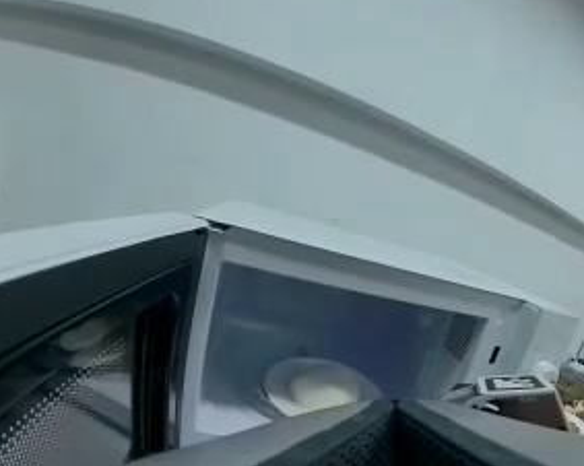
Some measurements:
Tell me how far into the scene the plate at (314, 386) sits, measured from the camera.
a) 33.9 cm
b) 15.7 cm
a) 33.9 cm
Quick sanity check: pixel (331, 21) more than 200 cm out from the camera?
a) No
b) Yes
a) No
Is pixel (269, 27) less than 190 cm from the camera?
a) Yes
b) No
a) Yes
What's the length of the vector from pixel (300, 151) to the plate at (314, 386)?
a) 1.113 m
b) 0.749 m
a) 1.113 m
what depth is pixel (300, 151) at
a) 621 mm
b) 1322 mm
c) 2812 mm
b) 1322 mm
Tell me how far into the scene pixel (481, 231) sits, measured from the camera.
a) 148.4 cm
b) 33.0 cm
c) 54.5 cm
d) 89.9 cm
a) 148.4 cm
